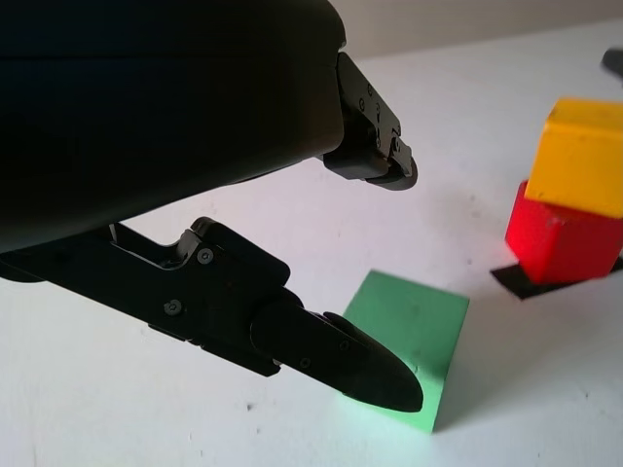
How far would I have to move to get from the surface at (395, 315) to the surface at (257, 234) in a straight line? -> Straight line: 164mm.
How far would I have to move to get from the surface at (579, 263) to the surface at (317, 265) in a straight line? -> Straight line: 165mm.
How far would I have to move to get from the surface at (619, 262) to the surface at (411, 421) in a straight line? -> Straight line: 179mm.
